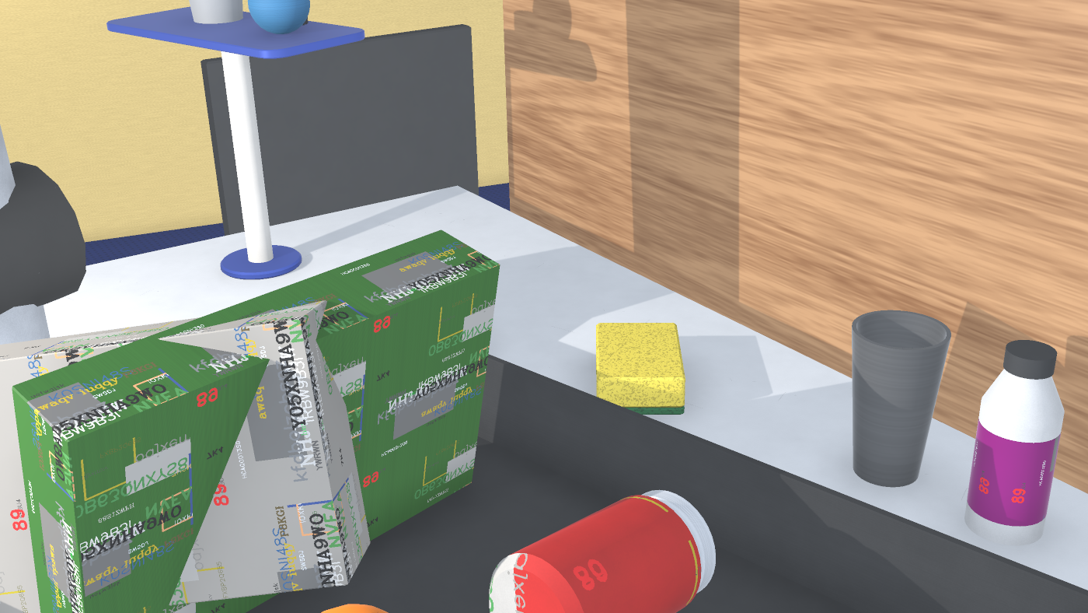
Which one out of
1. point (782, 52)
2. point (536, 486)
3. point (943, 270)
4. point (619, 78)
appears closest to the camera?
point (536, 486)

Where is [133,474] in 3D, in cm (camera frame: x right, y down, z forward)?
(-20.8, 8.5, 59.5)

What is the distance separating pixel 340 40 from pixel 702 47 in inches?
14.01

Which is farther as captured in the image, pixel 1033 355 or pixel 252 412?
pixel 1033 355

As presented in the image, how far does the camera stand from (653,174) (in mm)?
1286

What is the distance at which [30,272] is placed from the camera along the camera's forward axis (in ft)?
2.67

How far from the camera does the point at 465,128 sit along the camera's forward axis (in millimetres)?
2622

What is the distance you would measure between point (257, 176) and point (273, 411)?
61.8cm

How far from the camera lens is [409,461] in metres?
0.77

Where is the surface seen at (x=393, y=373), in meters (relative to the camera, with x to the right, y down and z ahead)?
(-0.092, 0.041, 0.718)

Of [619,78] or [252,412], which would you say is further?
[619,78]

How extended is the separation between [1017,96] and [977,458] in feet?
0.96

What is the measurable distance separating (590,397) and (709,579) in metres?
0.18

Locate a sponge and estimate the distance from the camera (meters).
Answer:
(640, 367), 0.941 meters

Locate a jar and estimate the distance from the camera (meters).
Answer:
[612, 562], 0.598 meters

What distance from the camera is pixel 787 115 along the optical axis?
1.09 meters

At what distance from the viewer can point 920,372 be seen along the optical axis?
31.01 inches

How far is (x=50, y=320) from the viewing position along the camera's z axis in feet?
3.71

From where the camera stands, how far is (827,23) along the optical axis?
1027mm
